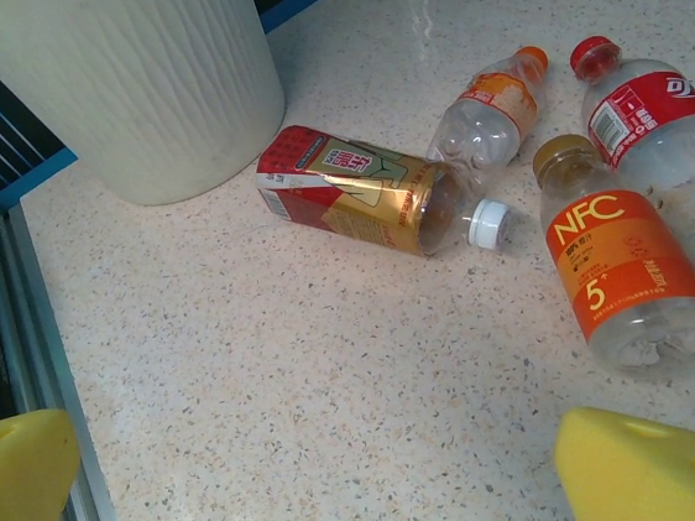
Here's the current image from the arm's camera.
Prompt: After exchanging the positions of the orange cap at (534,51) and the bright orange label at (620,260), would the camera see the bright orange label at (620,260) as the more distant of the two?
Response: yes

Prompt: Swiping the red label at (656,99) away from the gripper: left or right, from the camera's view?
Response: right

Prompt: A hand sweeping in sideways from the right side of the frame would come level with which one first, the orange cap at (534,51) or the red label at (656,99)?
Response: the red label

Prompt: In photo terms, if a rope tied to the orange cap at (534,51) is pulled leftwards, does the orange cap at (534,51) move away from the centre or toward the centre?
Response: toward the centre

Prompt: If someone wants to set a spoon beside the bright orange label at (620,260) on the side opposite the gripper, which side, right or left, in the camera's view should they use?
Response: right

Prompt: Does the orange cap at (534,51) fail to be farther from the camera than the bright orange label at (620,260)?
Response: no

